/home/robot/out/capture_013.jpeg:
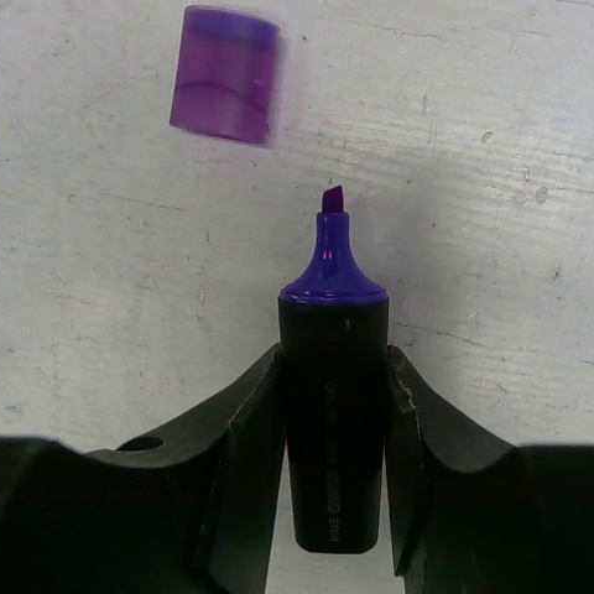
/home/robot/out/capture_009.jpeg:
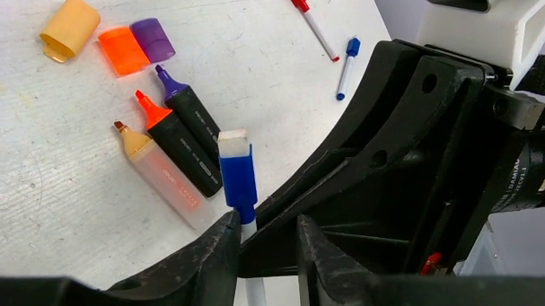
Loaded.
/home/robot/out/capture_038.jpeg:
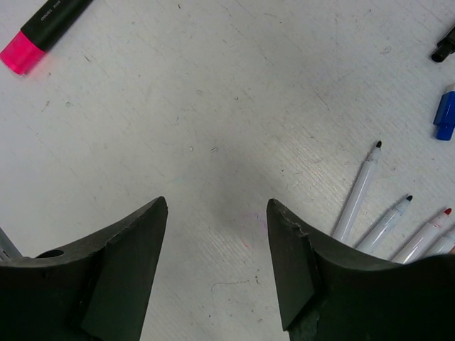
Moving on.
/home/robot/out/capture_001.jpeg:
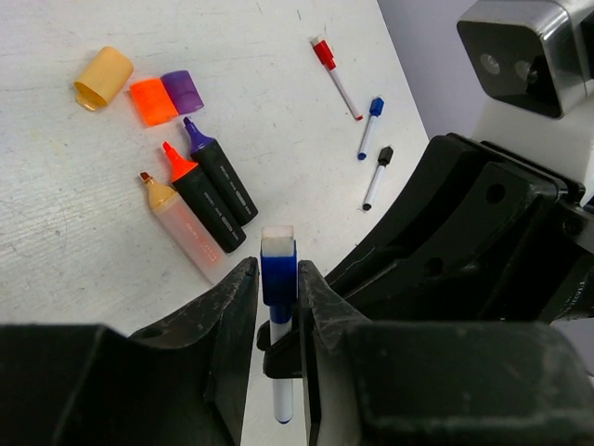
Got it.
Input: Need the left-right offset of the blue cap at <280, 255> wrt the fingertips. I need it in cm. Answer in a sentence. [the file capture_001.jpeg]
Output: It comes to 0.2 centimeters right.
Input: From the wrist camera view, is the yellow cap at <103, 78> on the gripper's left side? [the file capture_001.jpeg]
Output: yes
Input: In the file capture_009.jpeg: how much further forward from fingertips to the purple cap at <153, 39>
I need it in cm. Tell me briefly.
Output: 18.3 centimeters more.
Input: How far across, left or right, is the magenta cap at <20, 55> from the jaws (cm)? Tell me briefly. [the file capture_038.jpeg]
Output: Maybe 17.9 centimeters left.
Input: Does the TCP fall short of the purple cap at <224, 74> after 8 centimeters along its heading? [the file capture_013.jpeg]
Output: no
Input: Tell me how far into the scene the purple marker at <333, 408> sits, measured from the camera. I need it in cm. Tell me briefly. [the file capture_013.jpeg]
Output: 12.2 centimeters from the camera.
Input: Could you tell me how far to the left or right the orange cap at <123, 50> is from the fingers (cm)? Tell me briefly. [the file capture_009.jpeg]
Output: For the orange cap at <123, 50>: 11.4 centimeters left.
